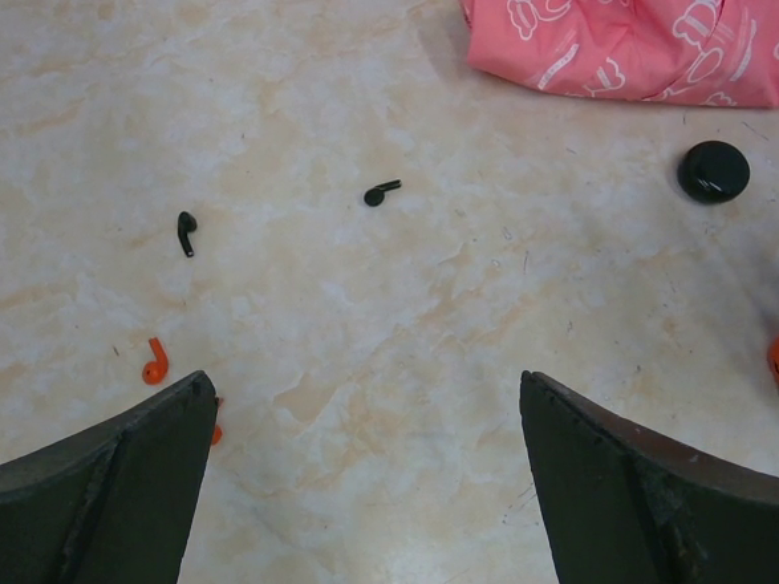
gripper lateral delta to the small orange earbud at pixel (153, 370):
14.3 cm left
the small orange earbud at pixel (153, 370) depth along approach from the gripper tips:
11.3 cm
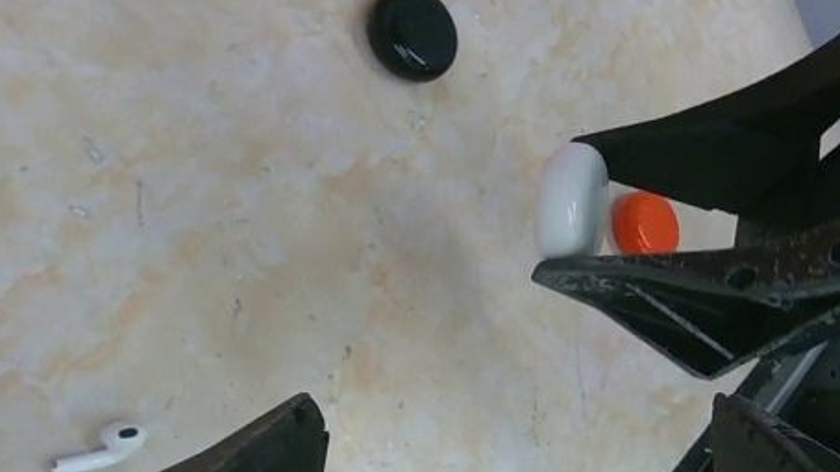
gripper lateral delta to the white earbud at pixel (121, 439):
14.8 cm left
the orange disc at pixel (642, 217) depth along approach from the gripper tips:
25.9 cm
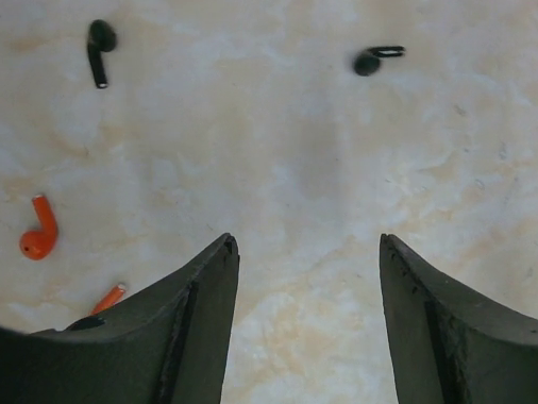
gripper lateral delta to the small orange earbud at pixel (36, 243):
13.9 cm left
the small orange earbud at pixel (36, 243) depth along approach from the gripper tips:
3.1 cm
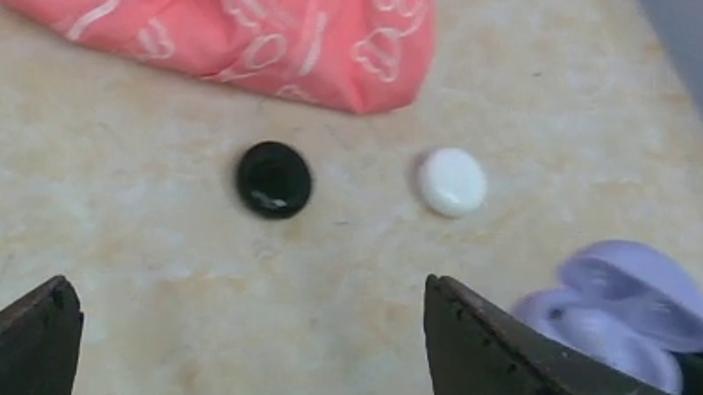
gripper lateral delta to the pale purple round case at pixel (629, 310):
10.5 cm right
the pale purple round case at pixel (629, 310) depth along approach from the gripper tips:
2.1 cm
